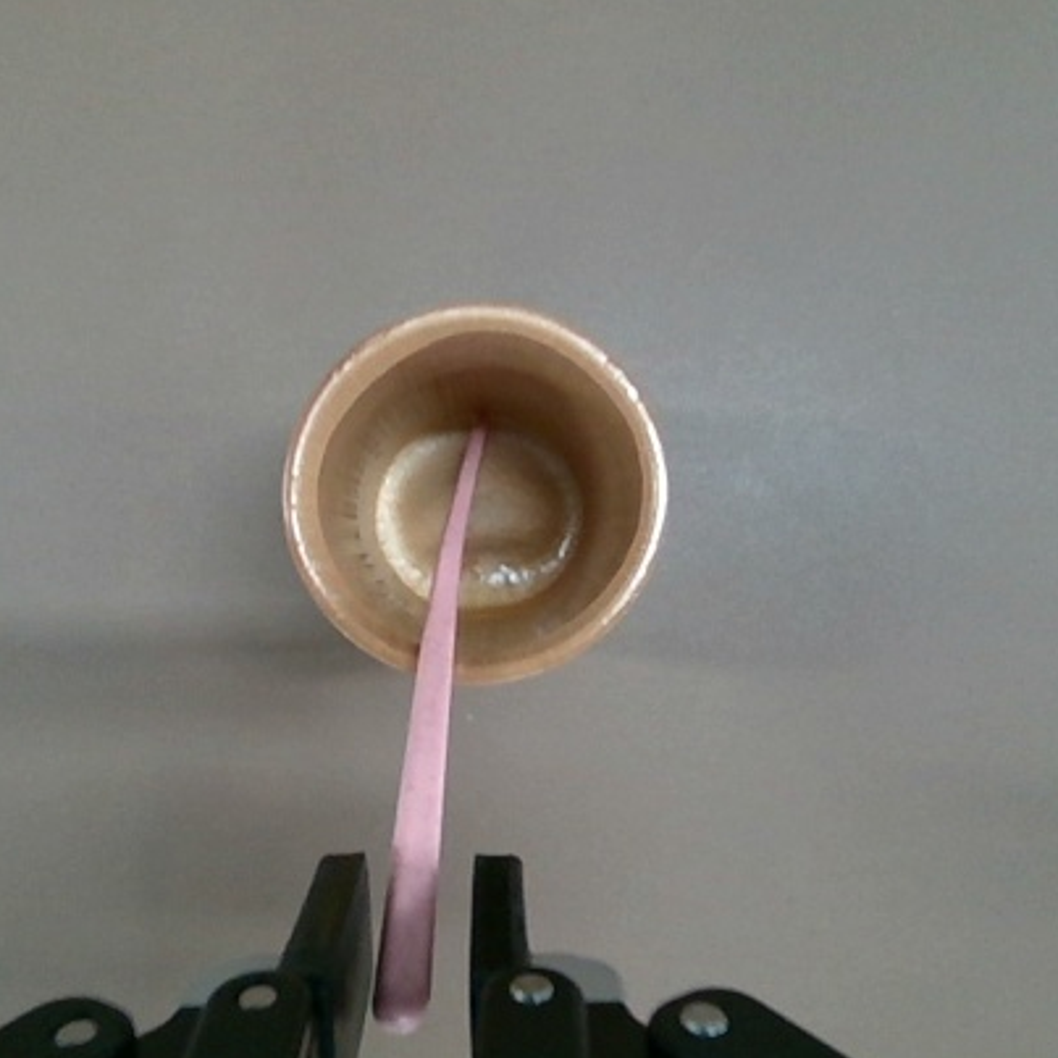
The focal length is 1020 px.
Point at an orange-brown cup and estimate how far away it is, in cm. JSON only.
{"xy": [329, 473], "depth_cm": 23.4}
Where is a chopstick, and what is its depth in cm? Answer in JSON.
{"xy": [429, 723], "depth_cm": 17.8}
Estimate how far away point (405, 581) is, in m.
0.335
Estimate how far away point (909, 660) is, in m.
0.340
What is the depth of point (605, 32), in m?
0.340
